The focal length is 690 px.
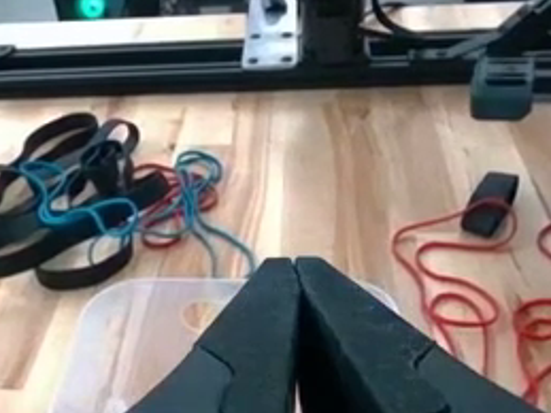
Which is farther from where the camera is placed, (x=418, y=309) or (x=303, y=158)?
(x=303, y=158)

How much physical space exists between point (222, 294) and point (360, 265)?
88 mm

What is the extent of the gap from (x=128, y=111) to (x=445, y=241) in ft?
1.003

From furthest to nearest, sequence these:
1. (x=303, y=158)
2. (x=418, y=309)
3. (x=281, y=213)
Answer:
(x=303, y=158) → (x=281, y=213) → (x=418, y=309)

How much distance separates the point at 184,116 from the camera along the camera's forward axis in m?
0.595

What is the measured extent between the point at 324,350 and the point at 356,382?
0.039 feet

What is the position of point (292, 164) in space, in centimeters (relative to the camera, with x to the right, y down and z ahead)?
(1.2, -3.2, 53.0)

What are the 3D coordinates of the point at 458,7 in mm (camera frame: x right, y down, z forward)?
(196, -214, 742)

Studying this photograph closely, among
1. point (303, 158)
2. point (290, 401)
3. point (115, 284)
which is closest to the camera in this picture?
point (290, 401)

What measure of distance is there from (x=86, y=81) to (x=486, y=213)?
1.245 ft

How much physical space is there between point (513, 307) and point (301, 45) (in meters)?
0.334

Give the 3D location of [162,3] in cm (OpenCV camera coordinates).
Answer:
(-39.8, -71.5, 237.5)

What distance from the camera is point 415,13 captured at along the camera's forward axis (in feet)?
2.423

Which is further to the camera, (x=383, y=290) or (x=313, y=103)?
(x=313, y=103)

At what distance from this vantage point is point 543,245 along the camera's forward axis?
442mm

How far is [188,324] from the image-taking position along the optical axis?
0.403 metres

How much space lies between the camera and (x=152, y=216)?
0.478 metres

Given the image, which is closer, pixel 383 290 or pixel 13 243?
pixel 383 290

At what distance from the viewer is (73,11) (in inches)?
83.61

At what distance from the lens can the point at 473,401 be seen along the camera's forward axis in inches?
2.52

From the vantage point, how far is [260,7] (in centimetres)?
72.2

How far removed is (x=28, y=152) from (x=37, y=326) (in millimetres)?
186

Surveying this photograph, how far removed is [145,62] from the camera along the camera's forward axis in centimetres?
67.2
